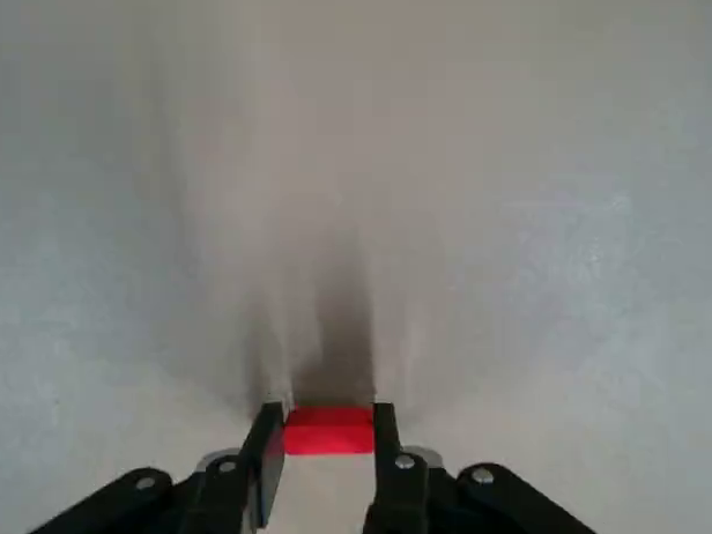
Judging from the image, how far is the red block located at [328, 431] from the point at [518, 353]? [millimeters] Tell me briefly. About 73 mm apart.
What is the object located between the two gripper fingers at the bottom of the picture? A red block.
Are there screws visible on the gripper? Yes, there are.
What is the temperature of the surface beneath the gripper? The temperature of the surface cannot be determined from the photo.
